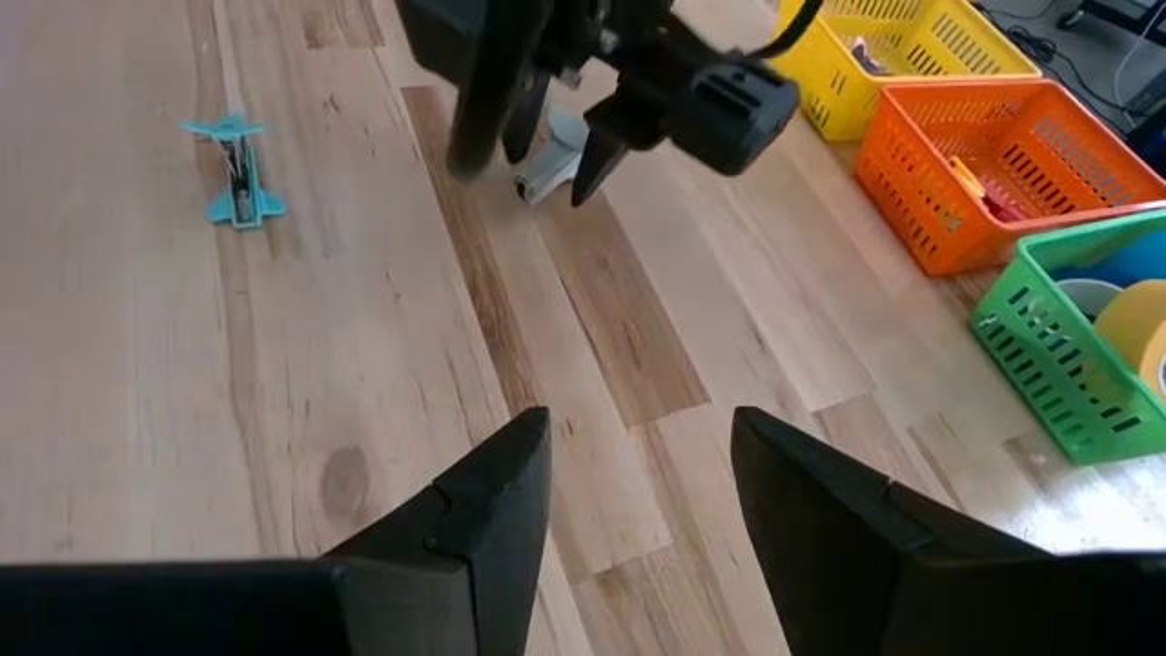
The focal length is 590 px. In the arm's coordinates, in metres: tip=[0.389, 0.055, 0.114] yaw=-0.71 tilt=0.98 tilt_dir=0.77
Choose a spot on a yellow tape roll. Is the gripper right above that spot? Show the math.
Yellow tape roll: pixel (1132, 319)
Going straight down, the gripper lands at: (575, 578)
Offset right in the image ≈ 0.233 m
Offset up in the image ≈ 0.102 m
Image right, in the arm's axes = (cos(yaw), sin(yaw)) = (cos(-0.71), sin(-0.71)) = (0.758, -0.652)
Image up, in the arm's axes = (-sin(yaw), cos(yaw)) = (0.652, 0.758)
Move = offset right * image right + offset up * image up = 0.233 * (0.758, -0.652) + 0.102 * (0.652, 0.758) = (0.243, -0.075) m
New position = tip + move = (0.389, 0.055) + (0.243, -0.075) = (0.632, -0.020) m
Length of the move = sqrt(0.243^2 + (-0.075)^2) = 0.254 m
Lined up (within 0.02 m)? 0.254 >= 0.02, so no
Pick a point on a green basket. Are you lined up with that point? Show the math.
Green basket: pixel (1090, 399)
Going straight down, the gripper lands at: (575, 578)
Offset right in the image ≈ 0.234 m
Offset up in the image ≈ 0.081 m
Image right, in the arm's axes = (cos(yaw), sin(yaw)) = (cos(-0.71), sin(-0.71)) = (0.758, -0.652)
Image up, in the arm's axes = (-sin(yaw), cos(yaw)) = (0.652, 0.758)
Move = offset right * image right + offset up * image up = 0.234 * (0.758, -0.652) + 0.081 * (0.652, 0.758) = (0.230, -0.091) m
New position = tip + move = (0.389, 0.055) + (0.230, -0.091) = (0.619, -0.036) m
Length of the move = sqrt(0.230^2 + (-0.091)^2) = 0.247 m
Lined up (within 0.02 m)? 0.247 >= 0.02, so no
